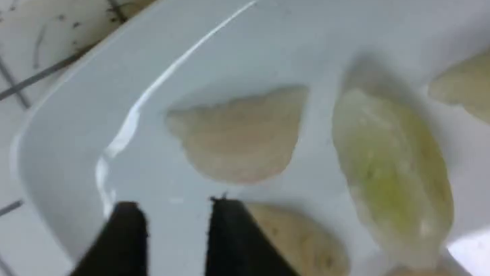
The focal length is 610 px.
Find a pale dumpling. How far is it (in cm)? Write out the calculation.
Location: (238, 135)
Edges: (185, 152), (298, 129)
Apparent size = sqrt((298 - 185)**2 + (152 - 129)**2) = 115 px
Physical size ~ 3.9 cm
Depth = focal length * physical size / apparent size = 610 * 3.9 / 115 = 20.7 cm
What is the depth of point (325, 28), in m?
0.182
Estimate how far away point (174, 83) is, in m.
0.197
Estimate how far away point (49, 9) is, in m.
0.200
